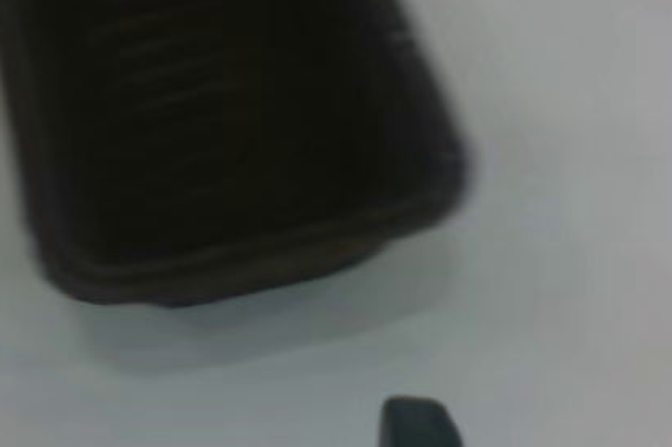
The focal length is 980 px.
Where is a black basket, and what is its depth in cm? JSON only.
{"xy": [193, 73], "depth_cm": 57.5}
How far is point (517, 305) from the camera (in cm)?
50.5
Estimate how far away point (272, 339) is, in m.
0.498
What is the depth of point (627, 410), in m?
0.476
